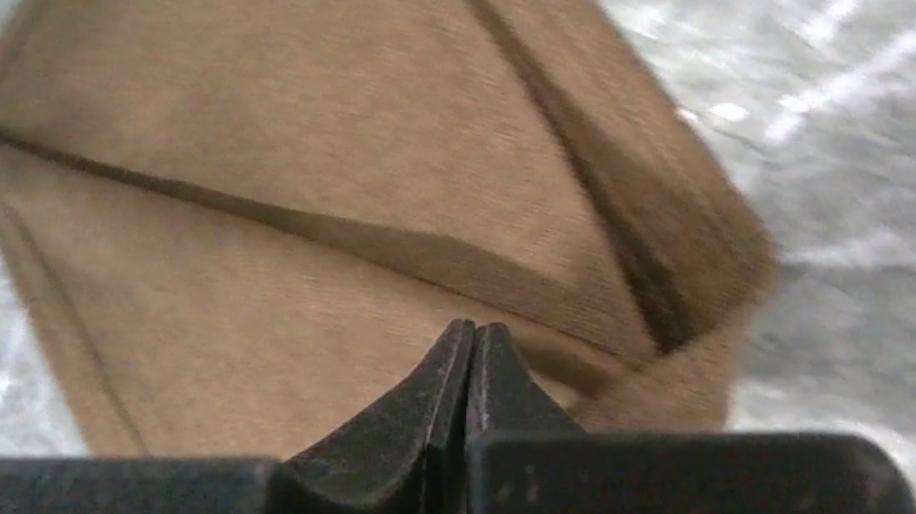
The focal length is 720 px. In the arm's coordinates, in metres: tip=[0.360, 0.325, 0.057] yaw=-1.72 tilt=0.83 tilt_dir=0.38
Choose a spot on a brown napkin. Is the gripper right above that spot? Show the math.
Brown napkin: at (348, 145)
Spot straight below the gripper: (561, 295)
Gap right in the image ≈ -0.068 m
Gap up in the image ≈ 0.036 m
Image right, in the arm's axes = (cos(yaw), sin(yaw)) = (cos(-1.72), sin(-1.72)) = (-0.149, -0.989)
Image up, in the arm's axes = (-sin(yaw), cos(yaw)) = (0.989, -0.149)
Move = gap right × image right + gap up × image up = -0.068 × (-0.149, -0.989) + 0.036 × (0.989, -0.149) = (0.046, 0.062) m
Target = tip + move = (0.360, 0.325) + (0.046, 0.062) = (0.406, 0.387) m
Distance to move = √(0.046² + 0.062²) = 0.077 m
Lined up (within 0.02 m)? 0.077 ≥ 0.02, so no
